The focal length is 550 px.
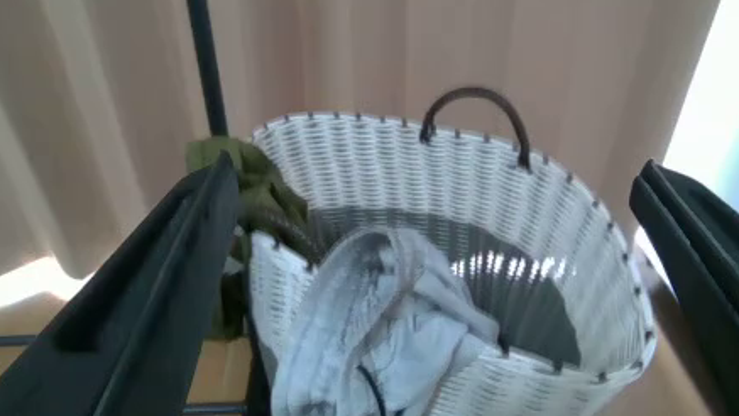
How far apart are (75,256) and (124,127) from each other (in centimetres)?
33.0

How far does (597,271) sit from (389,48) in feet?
1.69

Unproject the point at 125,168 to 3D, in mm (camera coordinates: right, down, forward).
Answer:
(-419, -69, 977)

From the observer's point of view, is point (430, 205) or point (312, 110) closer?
point (430, 205)

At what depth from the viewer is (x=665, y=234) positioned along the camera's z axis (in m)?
0.16

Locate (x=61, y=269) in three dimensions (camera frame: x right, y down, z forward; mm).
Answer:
(-599, 121, 1107)

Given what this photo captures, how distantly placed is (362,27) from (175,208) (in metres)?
0.77

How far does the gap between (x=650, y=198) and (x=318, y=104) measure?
31.98 inches

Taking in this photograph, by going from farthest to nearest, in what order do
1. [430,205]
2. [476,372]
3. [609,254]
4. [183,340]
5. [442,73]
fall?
[442,73] > [430,205] > [609,254] > [476,372] > [183,340]

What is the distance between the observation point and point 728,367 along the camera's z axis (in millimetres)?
126

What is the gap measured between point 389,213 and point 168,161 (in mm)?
439

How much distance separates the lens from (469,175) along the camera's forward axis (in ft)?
2.34

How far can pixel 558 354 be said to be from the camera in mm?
638

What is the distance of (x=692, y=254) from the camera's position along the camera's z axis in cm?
14.7

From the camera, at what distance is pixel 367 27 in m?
0.88

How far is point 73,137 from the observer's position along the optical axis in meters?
0.94

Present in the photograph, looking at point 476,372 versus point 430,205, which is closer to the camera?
point 476,372

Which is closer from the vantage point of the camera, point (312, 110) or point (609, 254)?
point (609, 254)

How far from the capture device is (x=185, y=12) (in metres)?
0.83

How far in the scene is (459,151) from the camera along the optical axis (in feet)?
2.31

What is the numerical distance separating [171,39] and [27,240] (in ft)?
1.62

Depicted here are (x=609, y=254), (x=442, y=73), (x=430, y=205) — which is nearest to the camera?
(x=609, y=254)

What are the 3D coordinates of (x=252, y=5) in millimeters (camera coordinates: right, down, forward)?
(-172, -304, 835)
